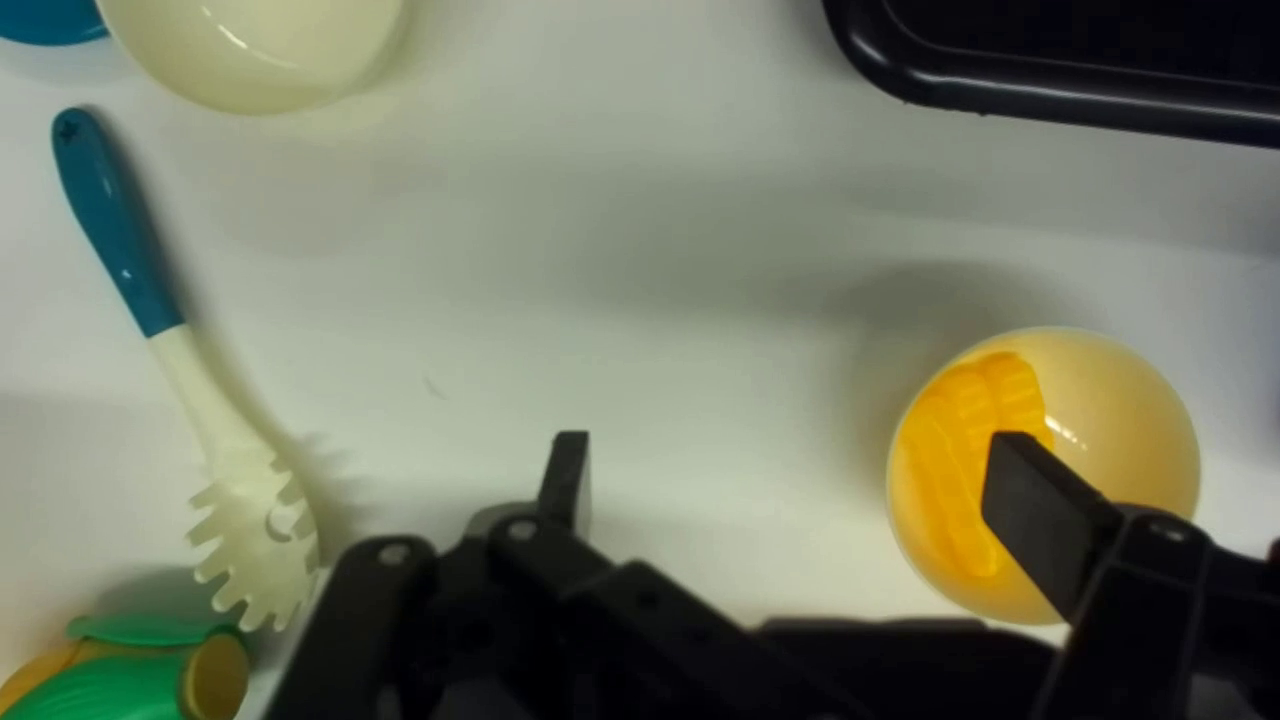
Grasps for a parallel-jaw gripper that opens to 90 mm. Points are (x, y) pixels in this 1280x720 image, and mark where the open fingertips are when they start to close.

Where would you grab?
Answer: [[144, 379], [249, 347]]

